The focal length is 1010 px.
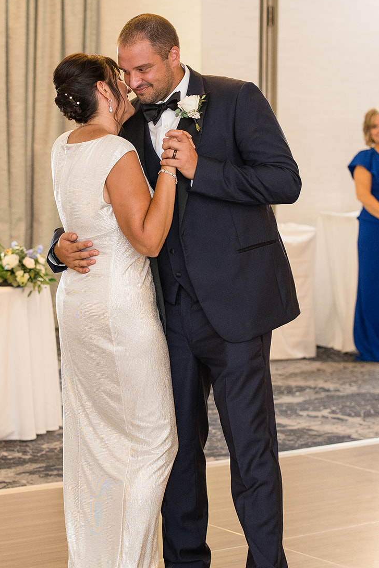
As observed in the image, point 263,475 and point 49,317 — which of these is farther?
point 49,317

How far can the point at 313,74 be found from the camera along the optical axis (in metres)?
8.45

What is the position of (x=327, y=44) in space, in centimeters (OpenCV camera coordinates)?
(116, -201, 854)

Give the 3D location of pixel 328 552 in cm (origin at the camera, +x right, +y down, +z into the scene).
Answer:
(45, 88, 330)

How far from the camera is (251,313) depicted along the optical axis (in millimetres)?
2636

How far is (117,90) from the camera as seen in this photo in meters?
2.67

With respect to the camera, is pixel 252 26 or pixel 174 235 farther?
pixel 252 26

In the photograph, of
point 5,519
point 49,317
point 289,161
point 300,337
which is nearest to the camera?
point 289,161

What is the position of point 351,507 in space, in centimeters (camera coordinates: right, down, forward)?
(61, 85, 382)

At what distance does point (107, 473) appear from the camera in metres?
2.64

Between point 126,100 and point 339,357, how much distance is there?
5.44m

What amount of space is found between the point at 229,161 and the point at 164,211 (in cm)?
24

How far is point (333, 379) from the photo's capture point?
22.4ft

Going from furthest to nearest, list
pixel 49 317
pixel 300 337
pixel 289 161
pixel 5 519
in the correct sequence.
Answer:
pixel 300 337
pixel 49 317
pixel 5 519
pixel 289 161

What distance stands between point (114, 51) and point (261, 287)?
6541 millimetres

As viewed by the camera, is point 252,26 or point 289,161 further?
point 252,26

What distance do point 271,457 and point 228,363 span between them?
269mm

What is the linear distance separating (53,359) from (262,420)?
104 inches

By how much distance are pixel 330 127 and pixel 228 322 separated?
6246mm

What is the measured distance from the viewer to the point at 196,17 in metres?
7.67

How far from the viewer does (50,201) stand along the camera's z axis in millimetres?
8826

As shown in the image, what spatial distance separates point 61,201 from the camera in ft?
8.82

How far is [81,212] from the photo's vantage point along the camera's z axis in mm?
2616
